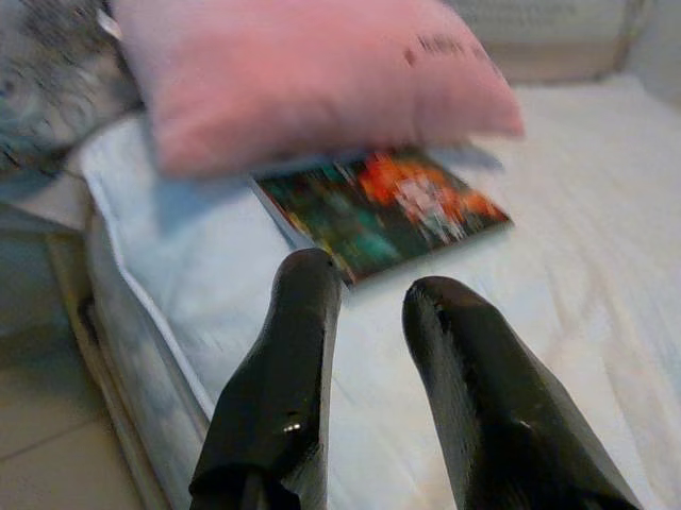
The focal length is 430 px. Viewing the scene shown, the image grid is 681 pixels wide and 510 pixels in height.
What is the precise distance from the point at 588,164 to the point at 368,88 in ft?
1.253

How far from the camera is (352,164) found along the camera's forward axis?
16.34 inches

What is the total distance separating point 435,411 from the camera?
0.293 feet

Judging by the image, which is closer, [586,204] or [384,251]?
[384,251]

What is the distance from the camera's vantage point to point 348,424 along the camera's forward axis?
0.253 m

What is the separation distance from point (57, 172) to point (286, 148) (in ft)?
0.832

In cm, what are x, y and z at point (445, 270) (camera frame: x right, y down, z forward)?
(8.2, 1.3, 34.6)

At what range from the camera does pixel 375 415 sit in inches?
10.07

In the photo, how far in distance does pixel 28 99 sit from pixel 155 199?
0.169 m

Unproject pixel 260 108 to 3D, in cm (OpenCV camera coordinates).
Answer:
(-6.3, -11.0, 32.4)

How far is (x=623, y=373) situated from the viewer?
308 mm

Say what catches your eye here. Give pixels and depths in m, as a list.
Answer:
- book (383, 207): 0.377 m

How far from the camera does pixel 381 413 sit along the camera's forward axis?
0.842 ft

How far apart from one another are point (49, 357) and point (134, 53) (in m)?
0.744

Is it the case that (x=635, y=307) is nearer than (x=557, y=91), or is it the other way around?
(x=635, y=307)

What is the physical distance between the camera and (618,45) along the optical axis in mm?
933

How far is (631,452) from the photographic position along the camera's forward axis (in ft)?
0.859

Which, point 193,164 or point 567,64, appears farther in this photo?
point 567,64
